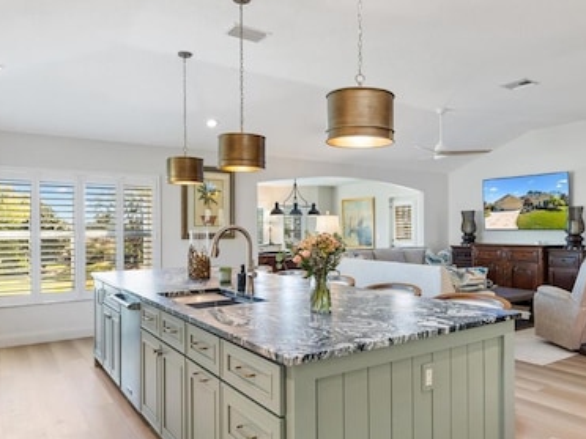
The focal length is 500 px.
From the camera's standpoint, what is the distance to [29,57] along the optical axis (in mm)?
4358

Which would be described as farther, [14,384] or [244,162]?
[14,384]

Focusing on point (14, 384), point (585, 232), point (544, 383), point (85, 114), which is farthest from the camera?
point (585, 232)

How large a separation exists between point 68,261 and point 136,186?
1241mm

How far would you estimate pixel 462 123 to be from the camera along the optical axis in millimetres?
7053

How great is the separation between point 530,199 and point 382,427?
22.2 feet

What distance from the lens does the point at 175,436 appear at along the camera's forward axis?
271cm

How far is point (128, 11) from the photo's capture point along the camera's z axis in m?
3.72

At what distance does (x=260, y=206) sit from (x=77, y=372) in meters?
8.91

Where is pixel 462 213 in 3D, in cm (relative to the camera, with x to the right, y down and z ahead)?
(304, -11, 858)

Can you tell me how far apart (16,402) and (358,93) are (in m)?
3.64

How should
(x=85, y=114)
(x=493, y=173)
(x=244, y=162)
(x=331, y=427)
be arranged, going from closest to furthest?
(x=331, y=427)
(x=244, y=162)
(x=85, y=114)
(x=493, y=173)

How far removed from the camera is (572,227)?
6.68 meters

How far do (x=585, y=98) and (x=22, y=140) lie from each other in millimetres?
6644

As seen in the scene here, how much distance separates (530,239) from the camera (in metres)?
7.59

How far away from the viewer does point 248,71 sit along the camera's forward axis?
5131 mm

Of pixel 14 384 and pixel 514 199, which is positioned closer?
pixel 14 384

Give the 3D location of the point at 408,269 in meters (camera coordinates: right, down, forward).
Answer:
(1.17, 0.51, 4.85)

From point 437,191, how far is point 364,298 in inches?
288

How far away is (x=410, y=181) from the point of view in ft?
30.8

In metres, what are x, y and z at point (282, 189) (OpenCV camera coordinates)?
(-0.22, -0.79, 13.49)

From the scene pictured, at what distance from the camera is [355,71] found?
496 centimetres

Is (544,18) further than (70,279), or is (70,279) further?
(70,279)
